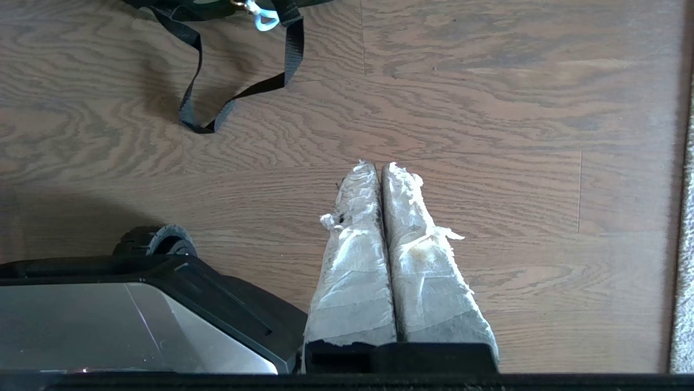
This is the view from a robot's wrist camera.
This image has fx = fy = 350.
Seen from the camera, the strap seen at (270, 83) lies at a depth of 52cm.
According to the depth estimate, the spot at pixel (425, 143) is 53cm from the camera.
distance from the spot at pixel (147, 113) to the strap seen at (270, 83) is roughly 21cm
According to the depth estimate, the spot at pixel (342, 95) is 53cm from the camera.
